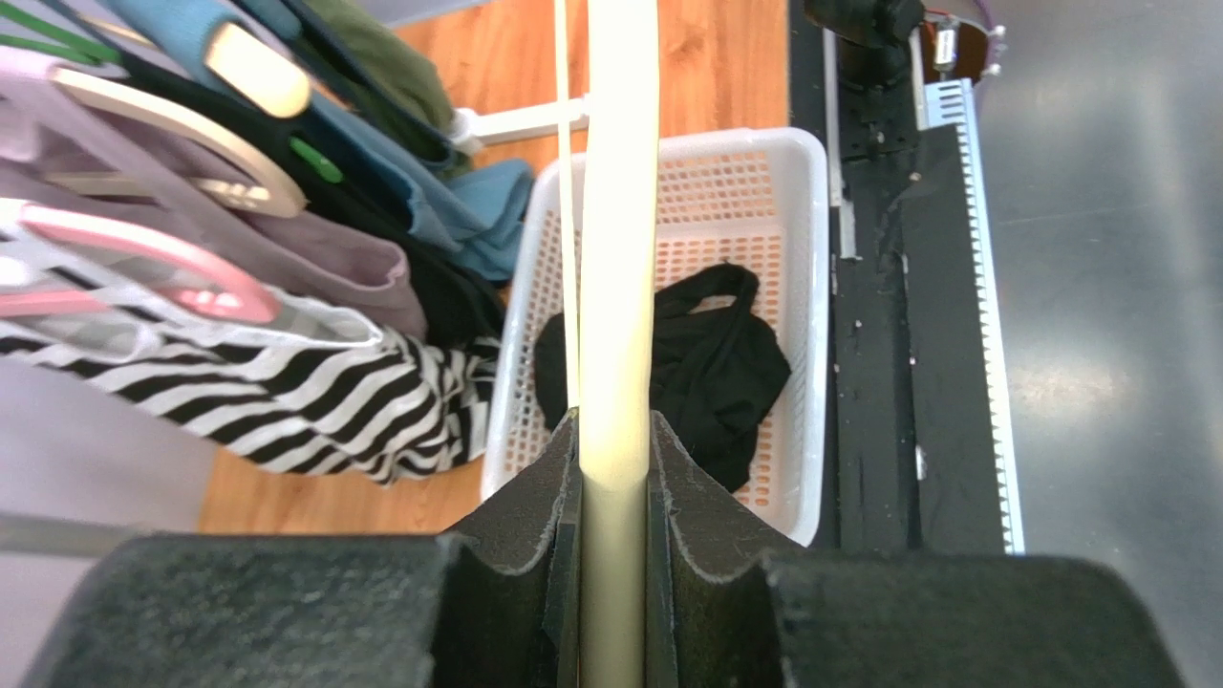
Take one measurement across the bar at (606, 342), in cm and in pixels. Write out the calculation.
True size ≈ 1.3 cm
Endpoints: (578, 342), (651, 344)
Size in pixels = √((651 − 578)² + (344 − 342)²) = 73 px
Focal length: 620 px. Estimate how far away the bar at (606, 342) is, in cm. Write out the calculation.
Depth = focal length × true size ÷ size in pixels = 620 × 1.3 ÷ 73 = 11.0 cm
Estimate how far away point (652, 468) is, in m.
0.107
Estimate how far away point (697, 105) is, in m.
0.685
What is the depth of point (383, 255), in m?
0.433
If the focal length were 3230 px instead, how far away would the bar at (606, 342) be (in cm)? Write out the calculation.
Depth = focal length × true size ÷ size in pixels = 3230 × 1.3 ÷ 73 = 57.5 cm
